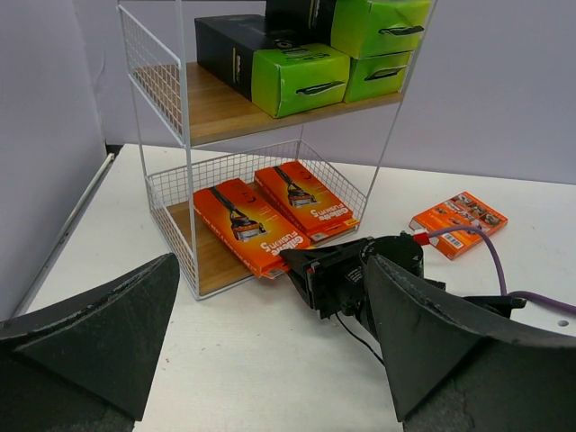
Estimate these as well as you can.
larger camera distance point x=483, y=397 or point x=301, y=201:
point x=301, y=201
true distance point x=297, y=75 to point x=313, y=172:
16 inches
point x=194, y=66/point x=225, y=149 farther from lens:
point x=225, y=149
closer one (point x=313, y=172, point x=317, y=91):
point x=317, y=91
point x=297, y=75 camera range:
14 inches
